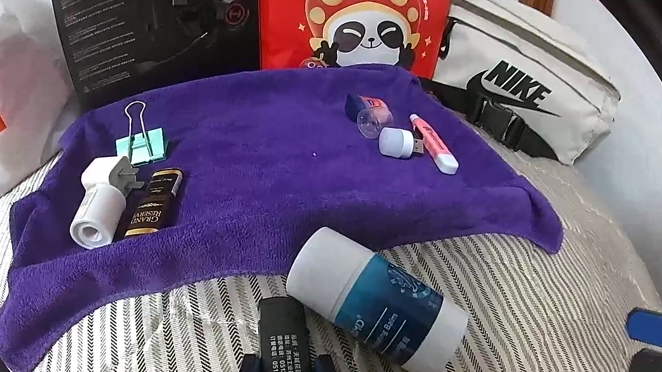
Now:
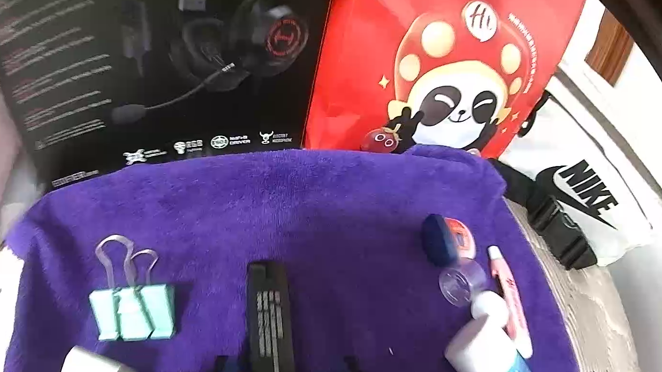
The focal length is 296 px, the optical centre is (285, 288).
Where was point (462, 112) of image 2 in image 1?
[371, 39]
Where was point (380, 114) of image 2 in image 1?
[305, 48]
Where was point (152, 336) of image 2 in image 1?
[151, 160]
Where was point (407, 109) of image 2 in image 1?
[324, 42]
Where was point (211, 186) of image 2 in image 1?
[196, 94]
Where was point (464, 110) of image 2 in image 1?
[372, 38]
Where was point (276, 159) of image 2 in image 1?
[235, 76]
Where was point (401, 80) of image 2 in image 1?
[314, 24]
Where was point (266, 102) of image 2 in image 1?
[231, 53]
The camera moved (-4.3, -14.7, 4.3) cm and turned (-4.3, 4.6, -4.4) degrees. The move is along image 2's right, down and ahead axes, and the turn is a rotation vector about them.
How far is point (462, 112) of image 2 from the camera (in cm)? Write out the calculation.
Same point in image 1: (371, 39)
Lens distortion: too large to triangulate
Estimated depth: about 17.7 cm
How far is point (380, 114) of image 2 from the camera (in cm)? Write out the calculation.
Same point in image 1: (305, 48)
Lens distortion: too large to triangulate
Estimated depth: about 17.5 cm
